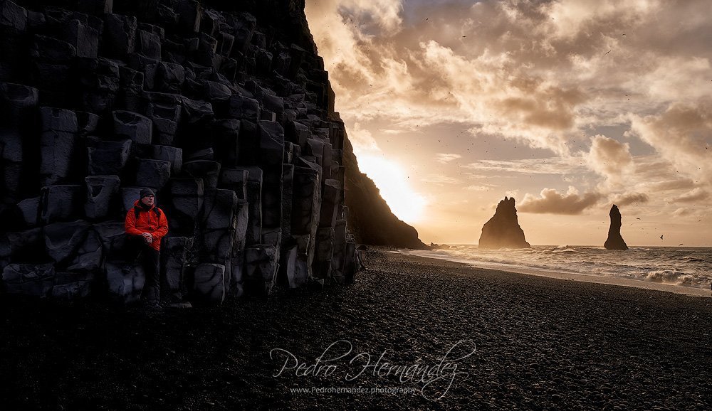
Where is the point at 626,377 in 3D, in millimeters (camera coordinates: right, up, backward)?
(7402, -4717, -8930)

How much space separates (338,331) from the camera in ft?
35.8

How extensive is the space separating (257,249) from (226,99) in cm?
777

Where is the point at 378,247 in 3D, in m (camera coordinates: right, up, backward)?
(5.32, -9.88, -77.56)

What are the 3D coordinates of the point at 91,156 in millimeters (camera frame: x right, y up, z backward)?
(-9022, 1664, -11148)

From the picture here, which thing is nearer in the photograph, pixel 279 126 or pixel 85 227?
pixel 85 227

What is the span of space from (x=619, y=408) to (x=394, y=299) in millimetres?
10075

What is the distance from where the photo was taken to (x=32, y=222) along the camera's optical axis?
1011cm

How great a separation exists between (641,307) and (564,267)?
92.7 ft

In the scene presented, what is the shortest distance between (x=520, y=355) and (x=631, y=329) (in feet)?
25.0

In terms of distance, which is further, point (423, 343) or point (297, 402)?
point (423, 343)

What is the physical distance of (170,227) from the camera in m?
11.8

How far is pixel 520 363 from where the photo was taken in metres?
9.40

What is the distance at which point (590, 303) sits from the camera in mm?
18891

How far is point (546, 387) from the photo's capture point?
807 centimetres

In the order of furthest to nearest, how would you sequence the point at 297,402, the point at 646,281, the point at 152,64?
the point at 646,281, the point at 152,64, the point at 297,402

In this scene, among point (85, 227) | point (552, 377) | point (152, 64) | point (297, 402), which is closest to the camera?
point (297, 402)

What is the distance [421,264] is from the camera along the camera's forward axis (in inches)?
1448

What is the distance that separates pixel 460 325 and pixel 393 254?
1724 inches

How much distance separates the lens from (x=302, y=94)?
29984mm

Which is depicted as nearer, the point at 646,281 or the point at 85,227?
the point at 85,227

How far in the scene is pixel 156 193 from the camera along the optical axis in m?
11.6

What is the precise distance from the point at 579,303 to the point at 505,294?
12.4ft
